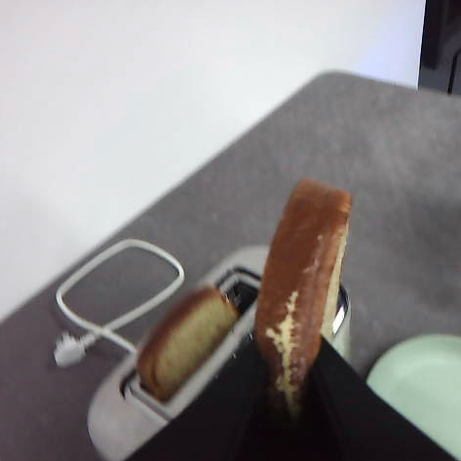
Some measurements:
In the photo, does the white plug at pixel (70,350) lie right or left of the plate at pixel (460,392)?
left
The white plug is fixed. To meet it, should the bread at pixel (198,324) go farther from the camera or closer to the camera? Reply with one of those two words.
farther
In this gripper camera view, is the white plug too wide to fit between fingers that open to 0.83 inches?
Yes.
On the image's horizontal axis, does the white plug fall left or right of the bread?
left
